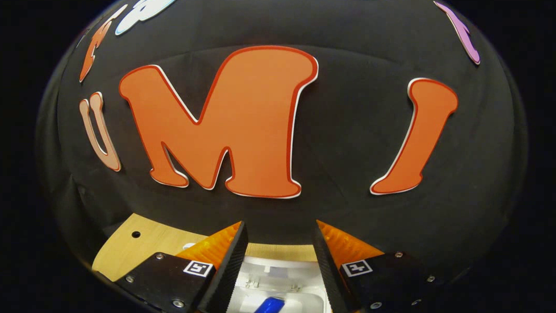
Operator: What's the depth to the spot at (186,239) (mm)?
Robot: 505 millimetres.
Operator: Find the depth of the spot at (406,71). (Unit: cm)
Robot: 15.1 centimetres.
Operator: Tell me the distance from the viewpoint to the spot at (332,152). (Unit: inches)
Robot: 9.4 inches.
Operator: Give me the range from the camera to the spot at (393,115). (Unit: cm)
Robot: 19.4 centimetres.
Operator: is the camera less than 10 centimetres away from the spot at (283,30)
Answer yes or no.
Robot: No.
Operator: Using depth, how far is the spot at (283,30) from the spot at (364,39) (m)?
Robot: 0.101 metres.
